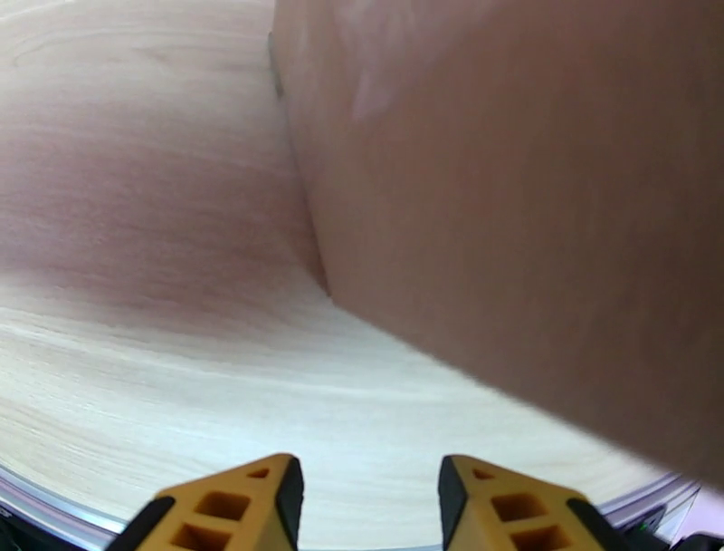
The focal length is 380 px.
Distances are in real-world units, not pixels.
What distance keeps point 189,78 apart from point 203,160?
42 millimetres

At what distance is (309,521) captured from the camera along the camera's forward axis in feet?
0.556

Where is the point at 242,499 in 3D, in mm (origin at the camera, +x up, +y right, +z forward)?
(-47, -27, 68)

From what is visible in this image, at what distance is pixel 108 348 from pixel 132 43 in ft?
0.479

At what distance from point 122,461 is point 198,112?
169 mm

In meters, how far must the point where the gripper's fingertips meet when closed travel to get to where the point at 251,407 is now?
0.087

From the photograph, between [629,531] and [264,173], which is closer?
[264,173]

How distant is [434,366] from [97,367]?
0.535ft

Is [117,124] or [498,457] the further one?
[498,457]

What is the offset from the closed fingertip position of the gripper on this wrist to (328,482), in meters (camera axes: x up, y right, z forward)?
(-0.052, -0.022, 0.080)

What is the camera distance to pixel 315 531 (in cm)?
17.1

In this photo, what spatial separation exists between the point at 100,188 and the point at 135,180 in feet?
0.060

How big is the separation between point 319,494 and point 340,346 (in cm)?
8.0

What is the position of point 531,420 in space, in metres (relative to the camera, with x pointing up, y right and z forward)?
(-0.085, 0.101, 0.206)

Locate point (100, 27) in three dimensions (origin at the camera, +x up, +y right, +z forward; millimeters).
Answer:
(131, -137, 118)

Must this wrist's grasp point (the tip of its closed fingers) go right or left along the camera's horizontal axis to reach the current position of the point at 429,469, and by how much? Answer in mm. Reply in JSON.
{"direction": "right", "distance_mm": 32}

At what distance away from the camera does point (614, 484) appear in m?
0.252

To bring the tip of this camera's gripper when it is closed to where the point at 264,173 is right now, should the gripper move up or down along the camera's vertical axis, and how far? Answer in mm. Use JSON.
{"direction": "up", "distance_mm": 94}

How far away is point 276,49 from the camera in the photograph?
14.5cm

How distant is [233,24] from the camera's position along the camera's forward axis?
0.462 feet

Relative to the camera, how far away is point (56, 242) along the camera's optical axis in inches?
4.94

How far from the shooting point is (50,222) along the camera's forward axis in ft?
0.405

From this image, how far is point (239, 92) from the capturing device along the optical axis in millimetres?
146

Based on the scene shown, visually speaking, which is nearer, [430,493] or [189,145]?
[189,145]

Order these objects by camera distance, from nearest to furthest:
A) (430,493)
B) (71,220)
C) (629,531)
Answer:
(71,220) < (430,493) < (629,531)

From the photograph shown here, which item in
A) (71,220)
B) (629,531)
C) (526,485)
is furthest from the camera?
(629,531)

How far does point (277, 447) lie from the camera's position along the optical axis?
162 mm
